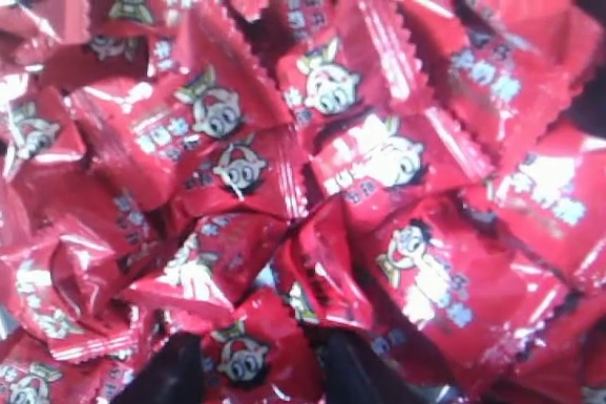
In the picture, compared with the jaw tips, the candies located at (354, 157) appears higher.
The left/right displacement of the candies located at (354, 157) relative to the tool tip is 2 cm to the right.
